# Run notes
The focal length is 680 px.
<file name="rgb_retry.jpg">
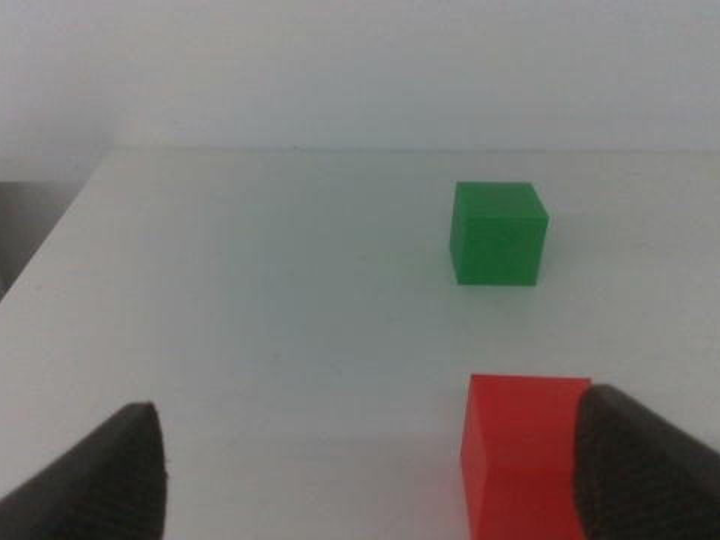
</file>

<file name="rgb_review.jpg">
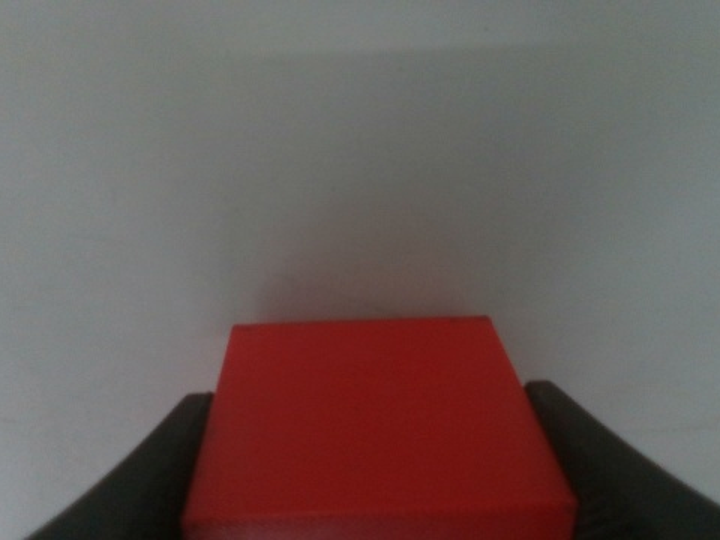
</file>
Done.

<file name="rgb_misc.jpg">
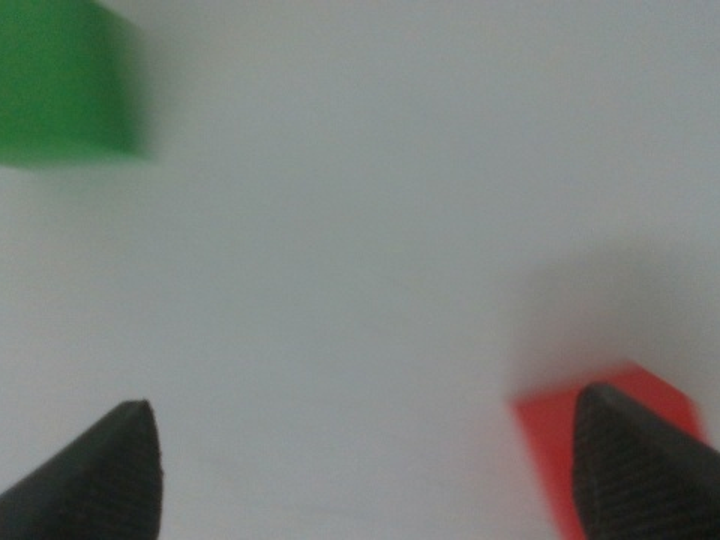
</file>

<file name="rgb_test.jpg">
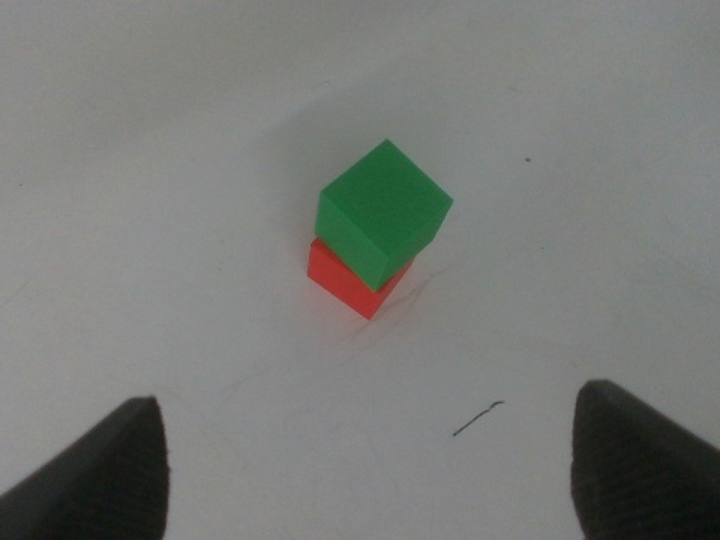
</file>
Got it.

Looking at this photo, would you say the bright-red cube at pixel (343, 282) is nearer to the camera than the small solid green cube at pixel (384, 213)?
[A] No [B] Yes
A
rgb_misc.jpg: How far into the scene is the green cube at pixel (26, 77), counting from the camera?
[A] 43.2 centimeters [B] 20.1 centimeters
B
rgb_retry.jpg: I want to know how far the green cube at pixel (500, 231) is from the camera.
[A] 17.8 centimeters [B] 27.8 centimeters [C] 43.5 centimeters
C
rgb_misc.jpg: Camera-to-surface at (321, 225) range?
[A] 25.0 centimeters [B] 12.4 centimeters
A
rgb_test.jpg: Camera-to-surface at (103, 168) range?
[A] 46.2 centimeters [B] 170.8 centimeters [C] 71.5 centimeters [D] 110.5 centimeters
A
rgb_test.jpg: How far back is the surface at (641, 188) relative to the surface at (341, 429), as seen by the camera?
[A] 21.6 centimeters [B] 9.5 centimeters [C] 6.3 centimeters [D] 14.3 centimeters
B
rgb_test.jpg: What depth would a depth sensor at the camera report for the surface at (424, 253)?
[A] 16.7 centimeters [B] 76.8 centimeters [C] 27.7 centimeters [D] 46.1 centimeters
D
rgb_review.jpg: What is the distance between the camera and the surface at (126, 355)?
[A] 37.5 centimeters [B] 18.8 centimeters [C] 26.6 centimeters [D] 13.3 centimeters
D
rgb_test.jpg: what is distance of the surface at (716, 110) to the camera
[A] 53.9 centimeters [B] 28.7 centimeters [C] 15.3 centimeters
A
